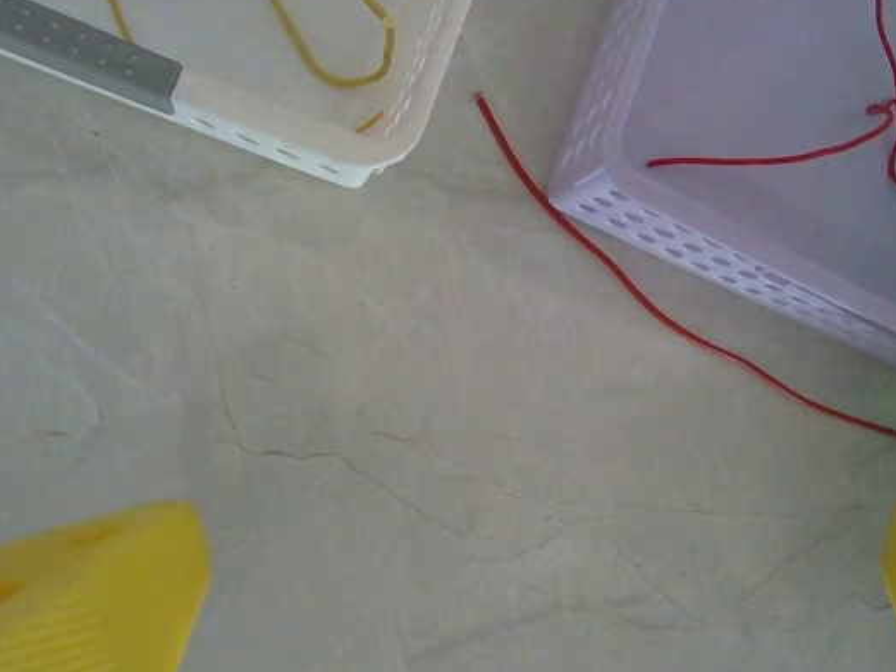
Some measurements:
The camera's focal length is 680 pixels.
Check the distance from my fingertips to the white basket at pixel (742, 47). 31.7 centimeters.
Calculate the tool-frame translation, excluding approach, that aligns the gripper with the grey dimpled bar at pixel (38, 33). 12.6 centimeters left / 5.5 centimeters up.
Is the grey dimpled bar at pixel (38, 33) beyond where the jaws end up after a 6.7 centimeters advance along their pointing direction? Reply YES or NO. YES.
